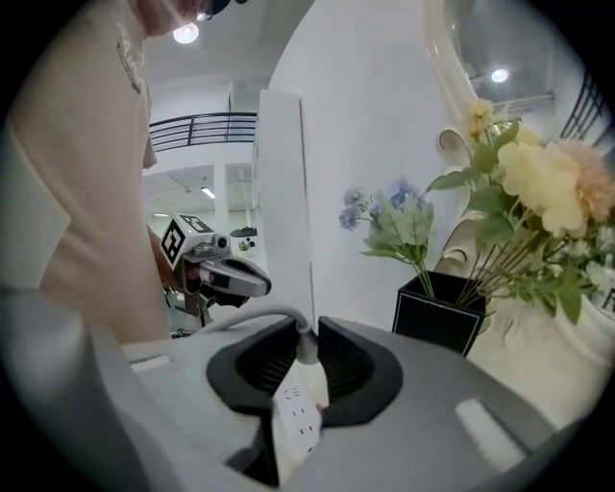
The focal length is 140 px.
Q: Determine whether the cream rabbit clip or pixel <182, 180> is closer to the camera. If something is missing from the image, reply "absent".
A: absent
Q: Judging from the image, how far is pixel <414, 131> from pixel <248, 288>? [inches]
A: approximately 18.2 inches
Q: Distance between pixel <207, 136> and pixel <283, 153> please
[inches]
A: approximately 122.8 inches
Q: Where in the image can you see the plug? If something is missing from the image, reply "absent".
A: <306, 347>
